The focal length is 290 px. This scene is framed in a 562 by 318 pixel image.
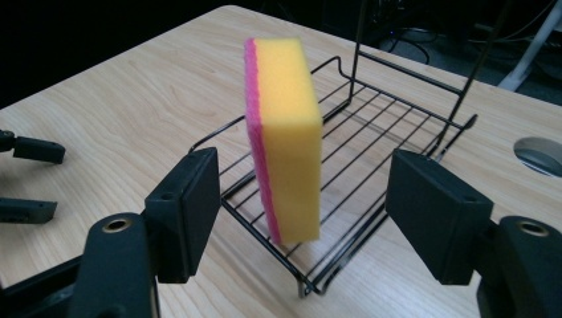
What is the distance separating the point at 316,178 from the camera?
135 mm

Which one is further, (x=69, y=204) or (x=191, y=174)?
(x=69, y=204)

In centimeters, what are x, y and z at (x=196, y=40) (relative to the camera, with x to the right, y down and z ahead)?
(-13.8, -19.5, 47.4)

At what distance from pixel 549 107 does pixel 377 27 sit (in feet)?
4.704

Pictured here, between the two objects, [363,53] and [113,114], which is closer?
[363,53]

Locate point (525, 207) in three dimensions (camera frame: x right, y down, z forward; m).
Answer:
(0.198, 0.039, 0.231)

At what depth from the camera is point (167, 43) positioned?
47.7cm

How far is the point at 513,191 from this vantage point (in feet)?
0.794

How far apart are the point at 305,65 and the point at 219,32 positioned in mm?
409

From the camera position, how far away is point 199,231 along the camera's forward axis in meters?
0.081

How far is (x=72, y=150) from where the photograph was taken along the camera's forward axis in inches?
12.73

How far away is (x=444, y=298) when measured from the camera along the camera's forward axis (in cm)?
19.2

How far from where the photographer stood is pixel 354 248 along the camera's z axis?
0.715ft

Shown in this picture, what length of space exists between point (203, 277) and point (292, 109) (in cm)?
16.3

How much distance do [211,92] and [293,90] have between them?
0.913 ft

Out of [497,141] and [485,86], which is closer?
[497,141]

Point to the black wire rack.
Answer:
(390, 142)

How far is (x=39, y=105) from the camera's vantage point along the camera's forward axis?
387mm
